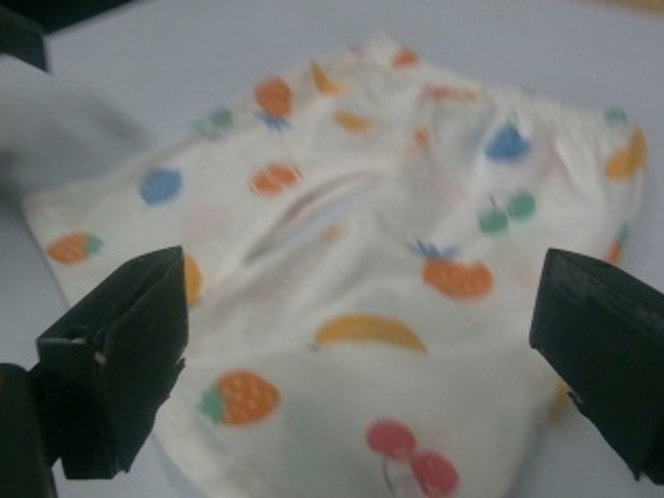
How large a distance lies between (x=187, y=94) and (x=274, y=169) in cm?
13.0

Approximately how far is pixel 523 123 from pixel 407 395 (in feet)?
0.572

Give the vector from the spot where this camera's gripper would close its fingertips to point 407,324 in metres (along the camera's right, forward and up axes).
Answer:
(0.028, 0.082, -0.026)

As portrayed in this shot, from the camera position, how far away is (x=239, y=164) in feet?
0.904

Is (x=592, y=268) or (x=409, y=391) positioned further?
(x=409, y=391)

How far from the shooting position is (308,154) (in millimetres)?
278

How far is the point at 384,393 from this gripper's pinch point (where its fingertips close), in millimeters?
83

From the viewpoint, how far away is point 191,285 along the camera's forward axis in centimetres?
22.1

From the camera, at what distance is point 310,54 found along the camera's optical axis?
361 mm

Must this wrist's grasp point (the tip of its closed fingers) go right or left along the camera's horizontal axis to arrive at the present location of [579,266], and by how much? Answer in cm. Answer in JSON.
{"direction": "right", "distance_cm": 4.0}

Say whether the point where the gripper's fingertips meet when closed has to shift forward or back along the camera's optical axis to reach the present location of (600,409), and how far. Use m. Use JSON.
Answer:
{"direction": "back", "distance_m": 0.034}

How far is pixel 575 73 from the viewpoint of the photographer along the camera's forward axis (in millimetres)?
304

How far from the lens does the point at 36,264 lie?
0.798 ft

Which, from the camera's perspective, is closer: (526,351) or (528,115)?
(526,351)

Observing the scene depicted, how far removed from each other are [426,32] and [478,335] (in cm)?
27.5

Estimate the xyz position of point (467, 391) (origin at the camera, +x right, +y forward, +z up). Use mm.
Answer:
(52, 174, -54)

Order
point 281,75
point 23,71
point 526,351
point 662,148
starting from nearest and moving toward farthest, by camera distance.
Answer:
point 526,351
point 662,148
point 281,75
point 23,71

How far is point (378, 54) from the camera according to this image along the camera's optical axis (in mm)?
333

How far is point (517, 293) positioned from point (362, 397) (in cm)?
8.2

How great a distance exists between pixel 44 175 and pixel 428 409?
28.5cm

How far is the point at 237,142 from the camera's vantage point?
0.961 feet

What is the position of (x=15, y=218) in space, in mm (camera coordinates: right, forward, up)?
(-196, 270, 19)

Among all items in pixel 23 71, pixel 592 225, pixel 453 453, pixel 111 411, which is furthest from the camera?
pixel 23 71

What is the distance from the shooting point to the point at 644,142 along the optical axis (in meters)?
0.237

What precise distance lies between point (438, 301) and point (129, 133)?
248 mm

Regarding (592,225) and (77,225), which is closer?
(592,225)

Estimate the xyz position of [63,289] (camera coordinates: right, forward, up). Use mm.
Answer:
(-139, 228, -21)
